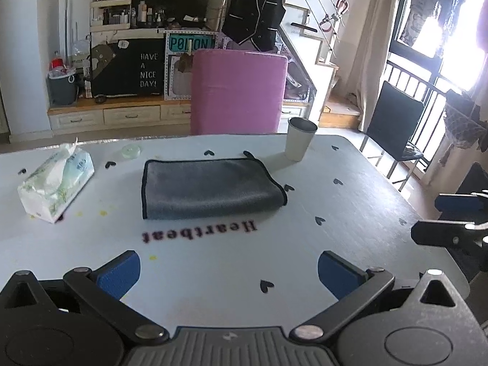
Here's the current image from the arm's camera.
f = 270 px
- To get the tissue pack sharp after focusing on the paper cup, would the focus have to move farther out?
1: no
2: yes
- 1
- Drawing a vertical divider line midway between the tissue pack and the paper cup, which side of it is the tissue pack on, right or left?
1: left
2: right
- 1
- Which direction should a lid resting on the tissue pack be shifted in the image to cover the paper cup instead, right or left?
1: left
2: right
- 2
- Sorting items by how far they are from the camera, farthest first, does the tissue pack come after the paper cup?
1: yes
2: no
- 1
